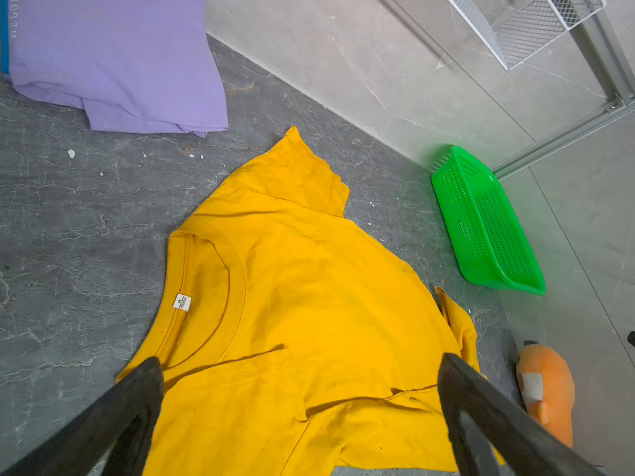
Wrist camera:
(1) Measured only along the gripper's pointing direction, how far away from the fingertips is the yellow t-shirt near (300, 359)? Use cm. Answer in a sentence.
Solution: In the pointing direction, the distance still to close between the jaws and the yellow t-shirt near (300, 359) is 16.9 cm.
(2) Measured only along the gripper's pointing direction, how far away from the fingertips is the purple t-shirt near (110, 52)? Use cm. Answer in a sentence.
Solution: In the pointing direction, the distance still to close between the jaws and the purple t-shirt near (110, 52) is 30.4 cm.
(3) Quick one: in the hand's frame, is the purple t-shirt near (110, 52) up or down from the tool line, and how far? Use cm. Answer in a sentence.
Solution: For the arm to point straight at the purple t-shirt near (110, 52), its up/down shift in the gripper's frame is 10.1 cm up.
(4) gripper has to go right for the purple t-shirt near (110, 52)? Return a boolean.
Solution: False
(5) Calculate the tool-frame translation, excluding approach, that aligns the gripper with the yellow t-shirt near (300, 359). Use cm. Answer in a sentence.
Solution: Aligning the claw with the yellow t-shirt near (300, 359) in the gripper frame takes 0.1 cm to the left and 21.3 cm down.
